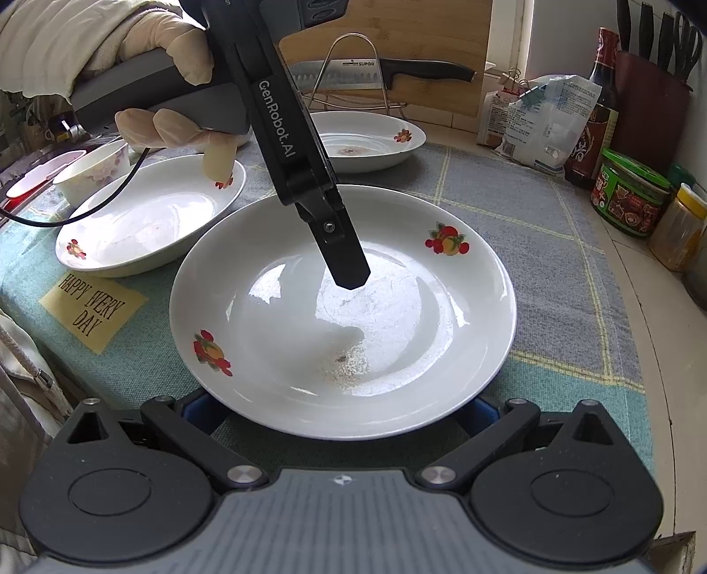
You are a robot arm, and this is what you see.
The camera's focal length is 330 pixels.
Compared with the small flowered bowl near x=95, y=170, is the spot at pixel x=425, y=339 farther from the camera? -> No.
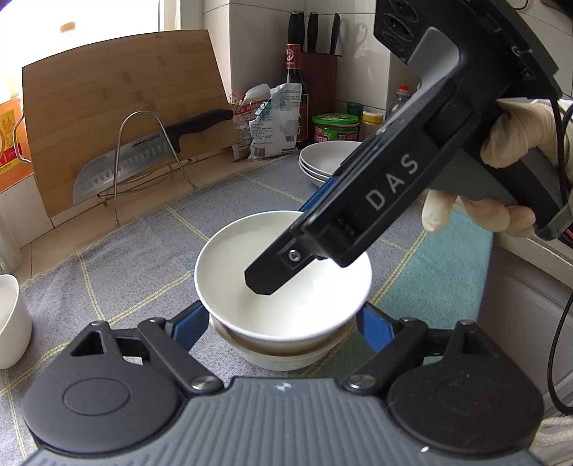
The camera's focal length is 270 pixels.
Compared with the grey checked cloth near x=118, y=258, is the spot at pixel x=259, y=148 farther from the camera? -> Yes.
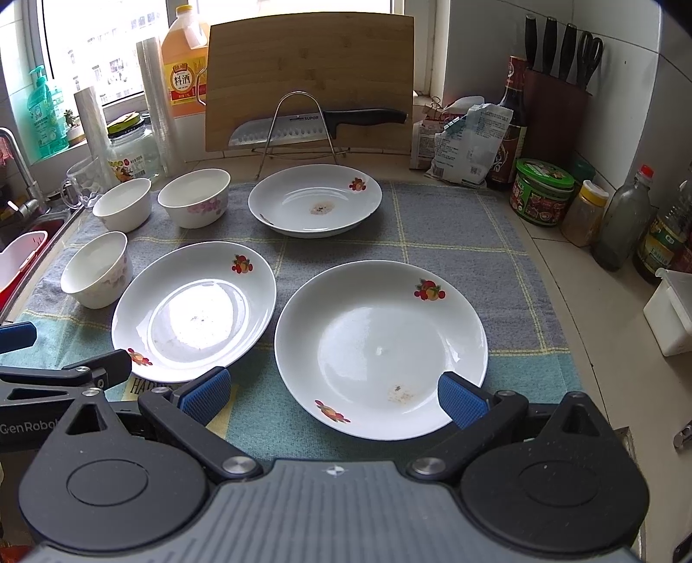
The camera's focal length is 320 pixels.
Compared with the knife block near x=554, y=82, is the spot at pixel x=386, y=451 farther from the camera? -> No.
